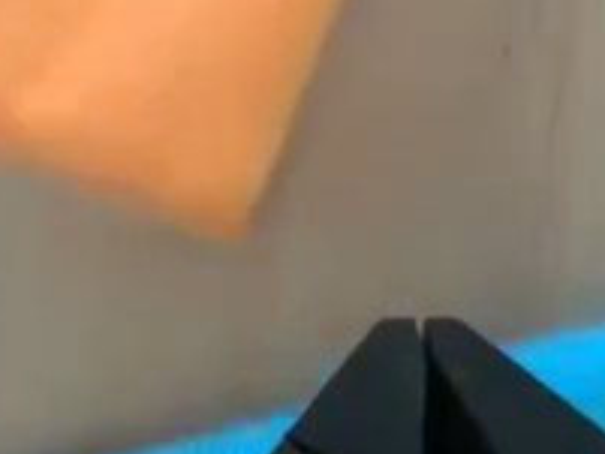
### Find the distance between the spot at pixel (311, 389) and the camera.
About 6.8 in.

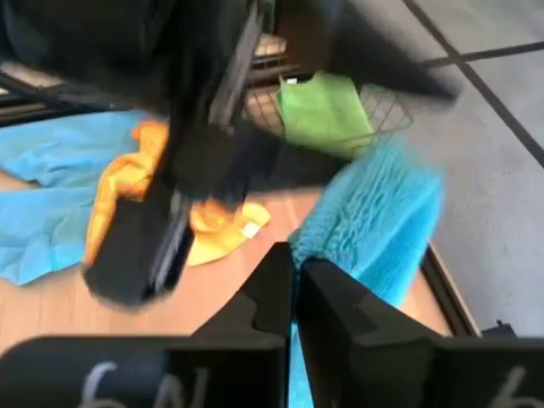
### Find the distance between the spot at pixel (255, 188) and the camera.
About 5.1 in.

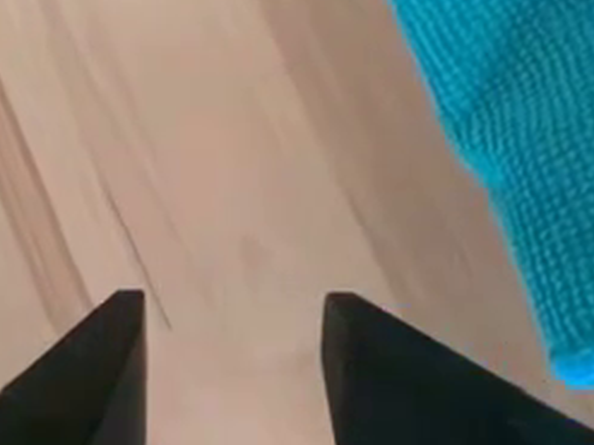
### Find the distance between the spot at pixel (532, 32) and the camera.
About 4.8 in.

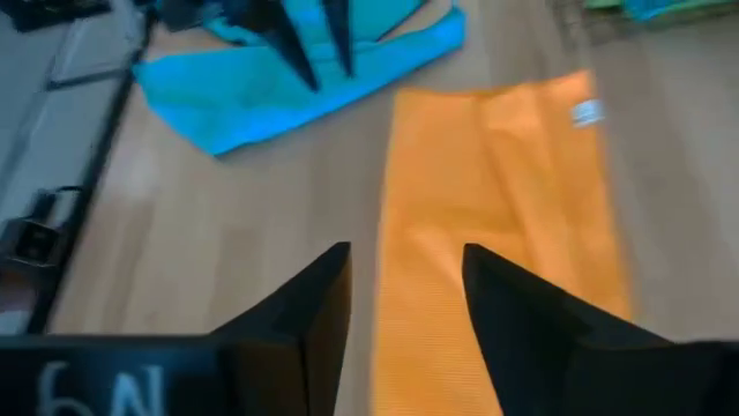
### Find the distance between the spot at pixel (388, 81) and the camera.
About 15.9 in.

